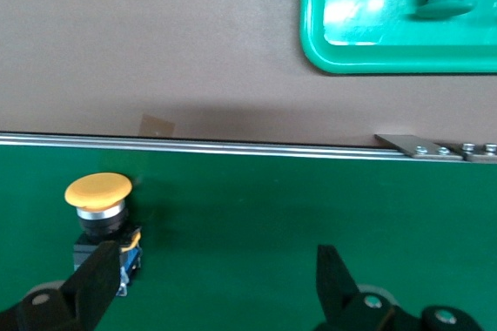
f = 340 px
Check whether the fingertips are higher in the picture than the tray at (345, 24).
No.

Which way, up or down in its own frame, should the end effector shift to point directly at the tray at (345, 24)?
Up.

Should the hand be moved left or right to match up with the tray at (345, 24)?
Right.

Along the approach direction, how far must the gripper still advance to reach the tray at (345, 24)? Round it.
~0.12 meters.

